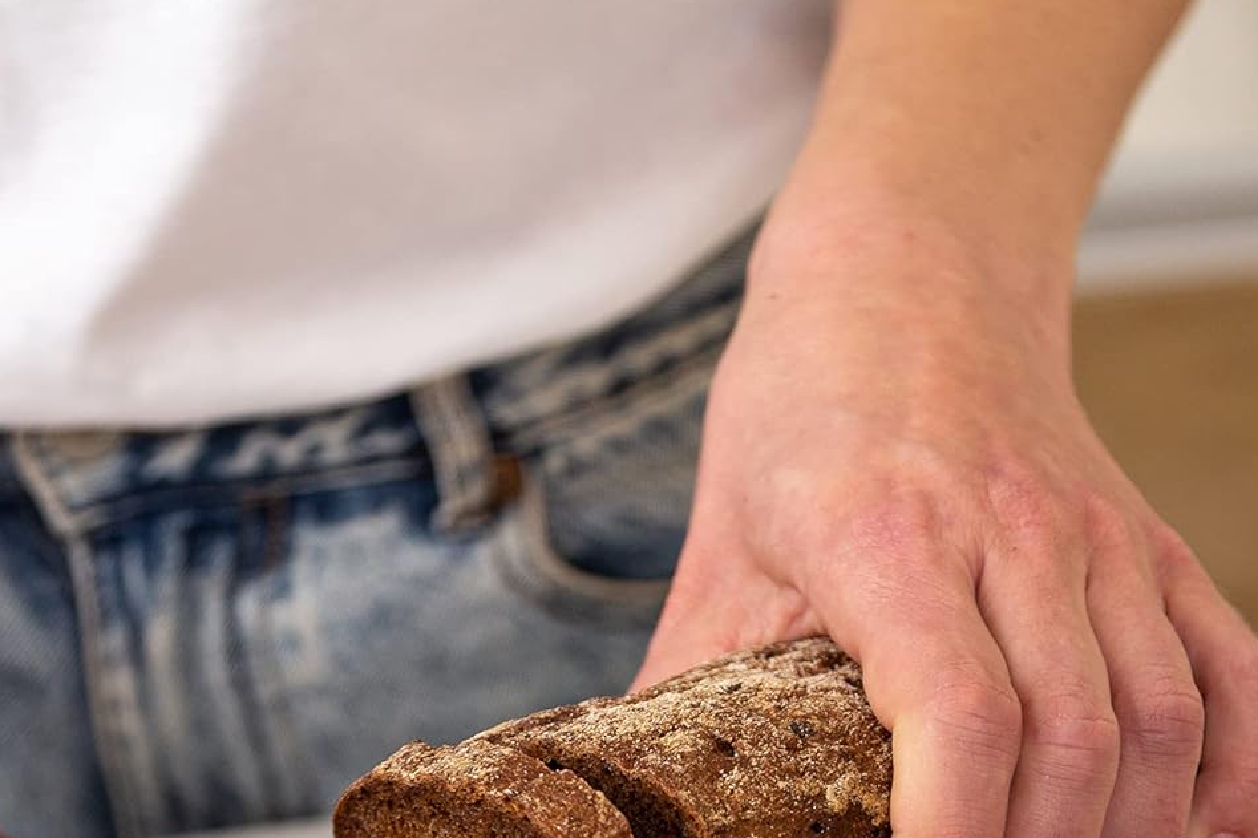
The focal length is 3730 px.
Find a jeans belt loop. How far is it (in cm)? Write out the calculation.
Pixel: (461, 453)
Edge pixels: (440, 380), (480, 525)
Apparent size = √((480 − 440)² + (525 − 380)²) = 150 px
Real size ≈ 4.3 cm
Distance = focal length × real size ÷ apparent size = 3730 × 4.3 ÷ 150 = 106.9 cm
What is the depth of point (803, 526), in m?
0.864
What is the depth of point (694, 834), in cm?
79.3
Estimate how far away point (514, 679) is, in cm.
110.9
